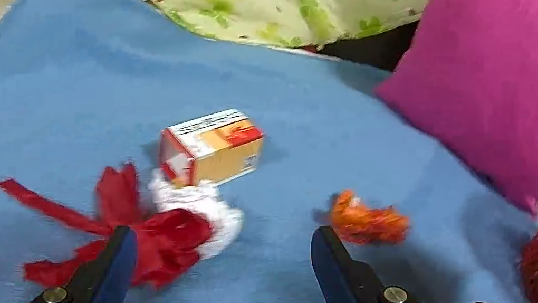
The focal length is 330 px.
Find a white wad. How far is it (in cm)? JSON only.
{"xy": [207, 208], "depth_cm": 20.7}
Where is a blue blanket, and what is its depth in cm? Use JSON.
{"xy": [96, 81], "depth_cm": 41.3}
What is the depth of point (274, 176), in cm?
32.1
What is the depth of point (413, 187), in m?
0.35
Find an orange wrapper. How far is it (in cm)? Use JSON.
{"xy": [368, 221], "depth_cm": 25.4}
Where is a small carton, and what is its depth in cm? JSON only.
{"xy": [215, 147], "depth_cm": 27.1}
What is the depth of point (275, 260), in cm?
24.0
